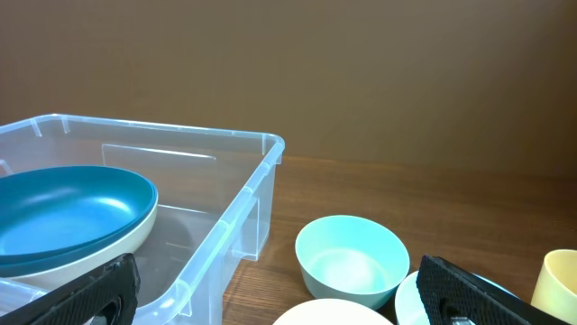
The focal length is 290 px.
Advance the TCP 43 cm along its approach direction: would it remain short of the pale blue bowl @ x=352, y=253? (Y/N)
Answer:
N.
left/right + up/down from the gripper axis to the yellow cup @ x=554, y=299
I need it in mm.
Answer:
In the gripper's frame, pointing the fingers straight at the yellow cup @ x=554, y=299 calls for a shift of 216 mm right and 127 mm down.
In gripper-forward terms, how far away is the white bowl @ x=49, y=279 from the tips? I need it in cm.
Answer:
12.1 cm in the pointing direction.
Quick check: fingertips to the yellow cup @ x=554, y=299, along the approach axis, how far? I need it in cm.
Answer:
About 9.7 cm.
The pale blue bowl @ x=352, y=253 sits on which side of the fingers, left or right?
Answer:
I'd say right.
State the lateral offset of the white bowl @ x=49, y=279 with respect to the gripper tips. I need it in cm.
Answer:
Best guess: 21.6 cm left.
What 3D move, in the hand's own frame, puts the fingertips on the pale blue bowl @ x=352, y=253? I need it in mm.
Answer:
The gripper should go 81 mm right, 185 mm down and 214 mm forward.
